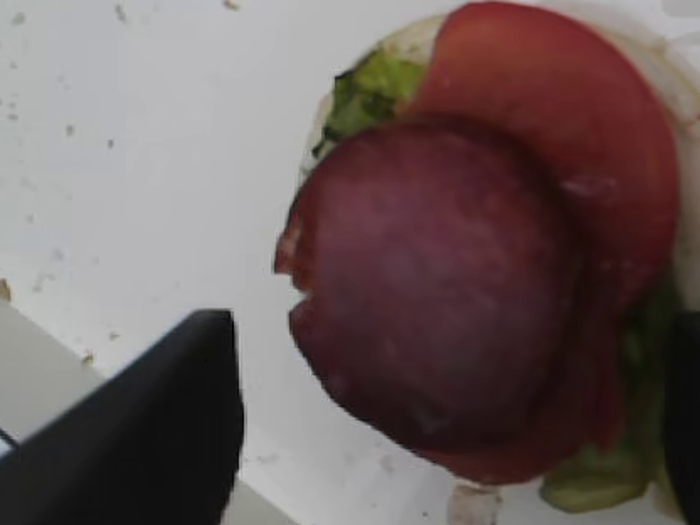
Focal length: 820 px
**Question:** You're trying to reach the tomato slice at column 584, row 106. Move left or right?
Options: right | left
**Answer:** right

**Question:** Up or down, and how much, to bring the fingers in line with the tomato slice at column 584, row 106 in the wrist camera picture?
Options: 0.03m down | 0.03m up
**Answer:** 0.03m up

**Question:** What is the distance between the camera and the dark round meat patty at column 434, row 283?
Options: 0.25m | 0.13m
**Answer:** 0.13m

